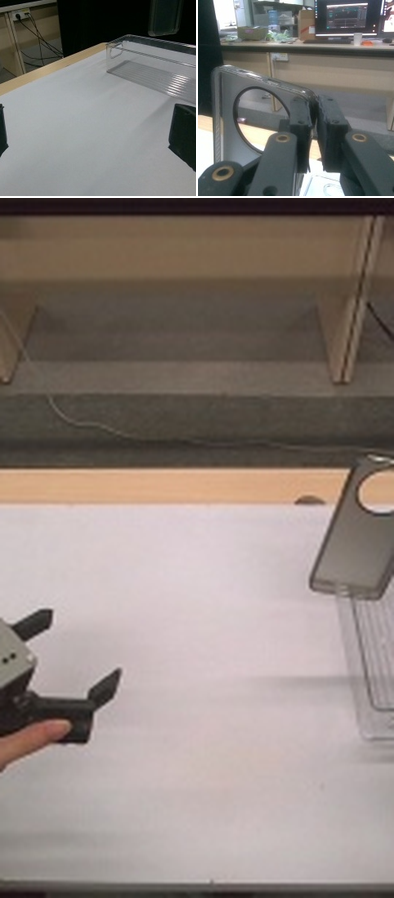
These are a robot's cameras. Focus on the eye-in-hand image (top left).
The case at column 165, row 15 has a depth from the camera of 281 millimeters.
As far as I can tell, the tray at column 182, row 69 is 363 millimeters from the camera.
The z-distance from the camera to point column 88, row 181 is 227 millimeters.
In the depth comparison of point column 19, row 10 and point column 82, row 182, the closer one is point column 82, row 182.
Comparing point column 107, row 153 with point column 35, row 60, the nearer to the camera is point column 107, row 153.
Relative to the camera, point column 178, row 186 sits at a depth of 228 millimeters.
Measured from the camera, point column 9, row 42 is 1520 millimeters away.
